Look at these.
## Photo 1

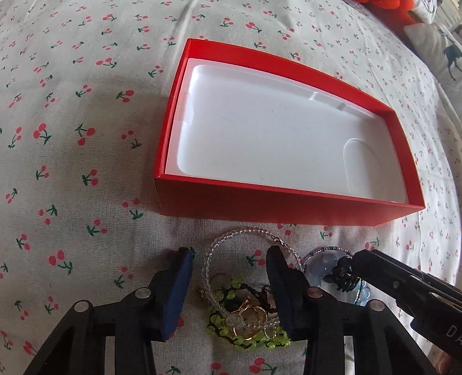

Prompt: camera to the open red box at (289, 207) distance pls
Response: 10.3 centimetres from the camera.

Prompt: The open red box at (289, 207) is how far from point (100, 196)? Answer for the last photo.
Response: About 10.6 centimetres, straight-line.

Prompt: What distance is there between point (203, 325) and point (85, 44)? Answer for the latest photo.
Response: About 25.3 centimetres apart.

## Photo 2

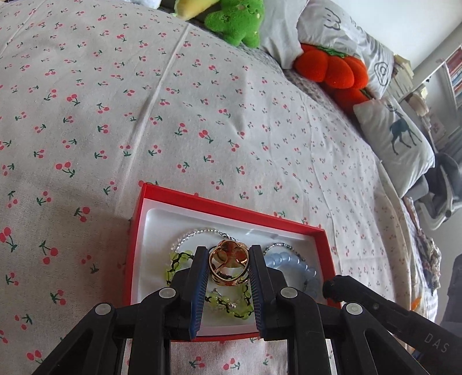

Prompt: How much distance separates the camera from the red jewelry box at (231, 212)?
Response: The depth is 16.0 centimetres.

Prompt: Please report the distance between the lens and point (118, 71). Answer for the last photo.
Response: Its depth is about 21.3 centimetres.

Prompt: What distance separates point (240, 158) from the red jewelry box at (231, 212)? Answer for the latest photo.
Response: Roughly 10.8 centimetres.

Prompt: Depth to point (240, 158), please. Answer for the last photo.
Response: That's 25.1 centimetres.

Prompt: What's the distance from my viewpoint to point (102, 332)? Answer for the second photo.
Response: That's 5.1 centimetres.

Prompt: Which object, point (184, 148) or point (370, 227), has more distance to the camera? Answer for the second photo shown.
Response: Point (370, 227) is the farther one.

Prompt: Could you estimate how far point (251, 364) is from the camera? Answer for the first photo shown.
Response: 10.3 centimetres from the camera.

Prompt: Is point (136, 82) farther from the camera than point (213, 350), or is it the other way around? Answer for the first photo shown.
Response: Point (136, 82), by depth.

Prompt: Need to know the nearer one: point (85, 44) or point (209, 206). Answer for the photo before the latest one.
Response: It looks like point (209, 206) is nearer.

